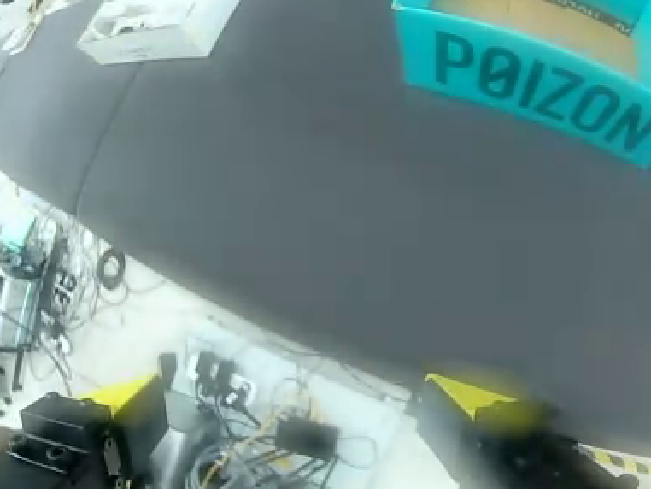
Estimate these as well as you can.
Depth ordering question: the teal box at [542, 50] in front of the point at [135, 45] relative to the camera? True or false? -> true
The point at [282, 226] — depth? Roughly is fine. -> 49 centimetres
How much is the distance from the teal box at [542, 50] to the point at [332, 154]? Roughly is fine. -> 31 centimetres
How far away does the point at [407, 231] sit from the point where this was shot? Roughly is fine. -> 45 centimetres
So is the point at [510, 236] further from the camera than 100 centimetres, would you say? True or false? -> false
